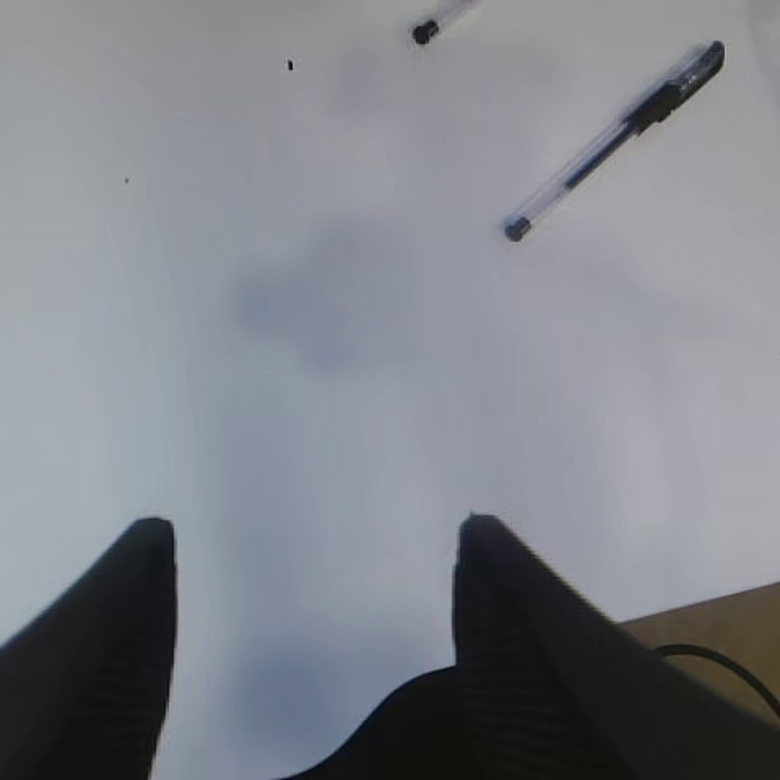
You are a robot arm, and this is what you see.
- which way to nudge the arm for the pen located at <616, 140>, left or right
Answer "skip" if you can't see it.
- right
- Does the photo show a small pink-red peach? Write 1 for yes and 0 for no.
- 0
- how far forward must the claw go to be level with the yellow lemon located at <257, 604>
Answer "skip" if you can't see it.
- skip
